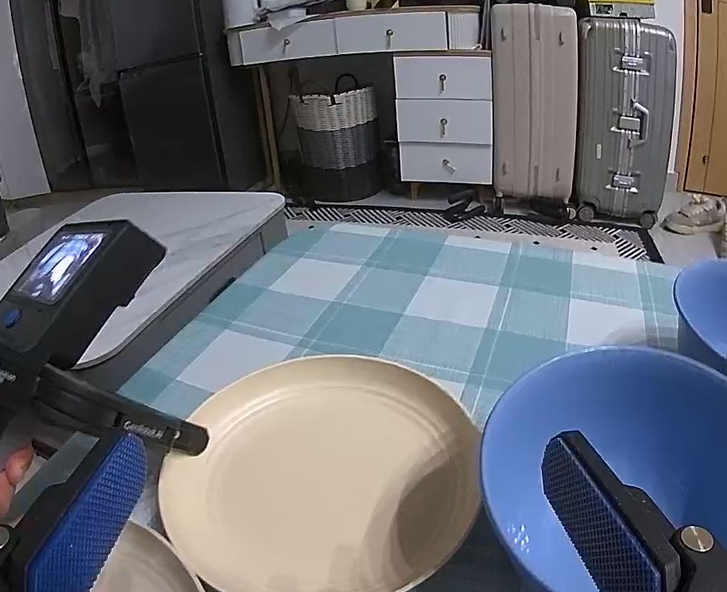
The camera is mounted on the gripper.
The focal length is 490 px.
So how far away from us is the spot at [249, 404] in this picture? Reply in plain English. Answer: It's about 1 ft away.
Need to know the nearer one: the spot at [311, 566] or the spot at [280, 5]. Reply in plain English. Answer: The spot at [311, 566], it seems.
Now determine: the spot at [301, 539] or the spot at [65, 56], which is farther from the camera? Reply in plain English. Answer: The spot at [65, 56] is more distant.
What's the camera's distance to the spot at [504, 197]? Reply in plain English. Answer: Looks like 6 ft.
